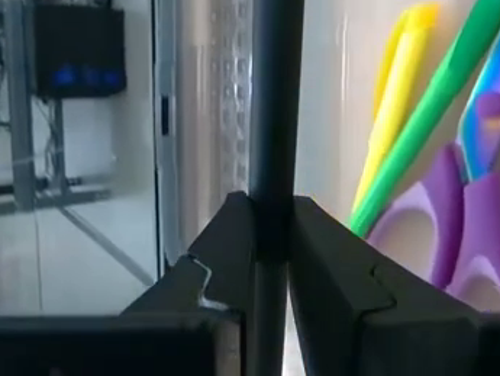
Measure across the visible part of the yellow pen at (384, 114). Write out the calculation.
Actual span: about 9.0 cm
Edge pixels: (356, 207), (419, 5)
Span in the image = sqrt((419 - 356)^2 + (207 - 5)^2) = 212 px
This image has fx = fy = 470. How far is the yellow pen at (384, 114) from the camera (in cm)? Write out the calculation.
Distance from the camera = focal length * actual span / span in the image = 470 * 9.0 / 212 = 20.0 cm
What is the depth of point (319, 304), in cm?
7.1
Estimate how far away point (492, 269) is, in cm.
16.5
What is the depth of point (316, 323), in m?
0.073
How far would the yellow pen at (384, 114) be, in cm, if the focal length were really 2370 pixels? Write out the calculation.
Distance from the camera = focal length * actual span / span in the image = 2370 * 9.0 / 212 = 100.6 cm
